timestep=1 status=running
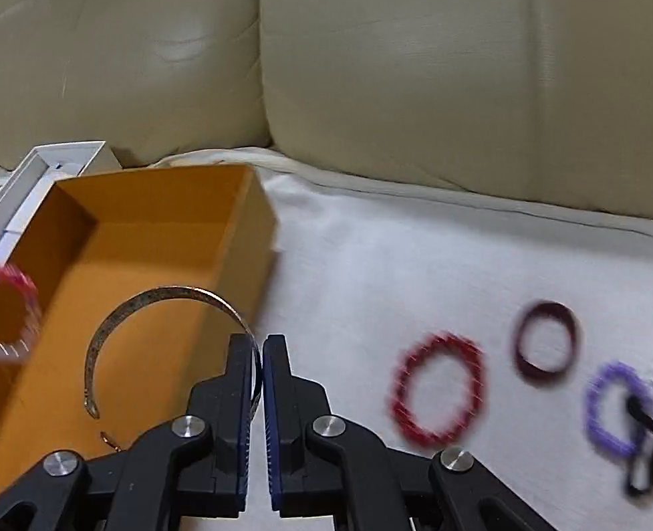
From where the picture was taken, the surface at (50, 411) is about 23.8 cm away.
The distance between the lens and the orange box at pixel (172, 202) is 30.0 cm.
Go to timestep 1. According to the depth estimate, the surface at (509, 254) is 27.2 cm from the camera.
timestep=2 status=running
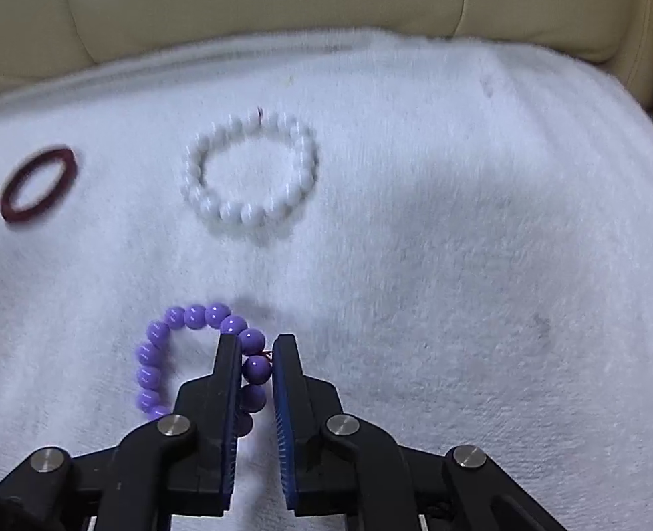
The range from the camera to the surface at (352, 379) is 13.8 cm.
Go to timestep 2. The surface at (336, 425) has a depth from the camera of 8.3 cm.
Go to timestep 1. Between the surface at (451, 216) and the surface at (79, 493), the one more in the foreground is the surface at (79, 493).
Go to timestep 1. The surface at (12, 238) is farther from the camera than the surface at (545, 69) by 12.1 cm.
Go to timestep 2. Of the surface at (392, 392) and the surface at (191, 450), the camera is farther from the surface at (392, 392).
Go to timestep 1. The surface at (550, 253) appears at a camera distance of 26.8 cm.
